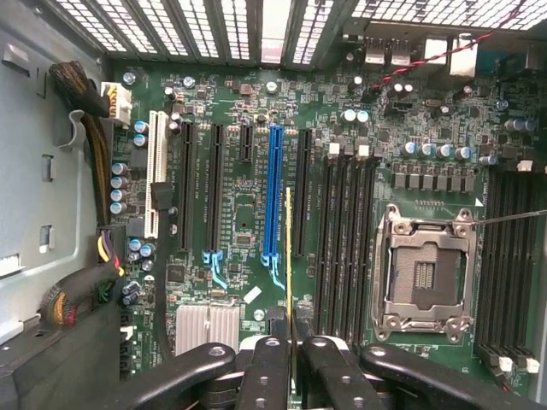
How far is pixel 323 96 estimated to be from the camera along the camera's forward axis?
0.242 meters

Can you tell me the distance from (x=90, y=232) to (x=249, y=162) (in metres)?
0.118

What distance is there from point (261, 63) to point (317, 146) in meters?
0.069

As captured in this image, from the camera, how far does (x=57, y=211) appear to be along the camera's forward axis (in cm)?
18.9

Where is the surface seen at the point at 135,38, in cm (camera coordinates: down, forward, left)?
(-10.4, 20.3, 8.3)

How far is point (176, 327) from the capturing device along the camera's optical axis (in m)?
0.237

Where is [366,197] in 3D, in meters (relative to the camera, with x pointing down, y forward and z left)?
(-0.008, 0.243, -0.068)

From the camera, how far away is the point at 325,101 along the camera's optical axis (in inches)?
9.52

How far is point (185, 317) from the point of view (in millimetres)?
238

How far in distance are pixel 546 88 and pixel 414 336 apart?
210 millimetres

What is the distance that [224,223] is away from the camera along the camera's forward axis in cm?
24.3

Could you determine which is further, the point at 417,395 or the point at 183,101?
the point at 183,101

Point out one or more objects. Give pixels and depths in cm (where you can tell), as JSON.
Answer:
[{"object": "ram", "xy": [290, 256]}, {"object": "green motherboard", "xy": [248, 213], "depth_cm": 24.3}, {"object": "empty processor socket", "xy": [423, 272], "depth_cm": 24.8}]

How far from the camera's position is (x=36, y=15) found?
163 millimetres

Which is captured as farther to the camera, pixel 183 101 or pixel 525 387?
pixel 525 387

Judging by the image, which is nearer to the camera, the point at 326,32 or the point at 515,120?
the point at 326,32

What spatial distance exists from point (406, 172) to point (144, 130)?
189 millimetres

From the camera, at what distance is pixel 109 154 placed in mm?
231
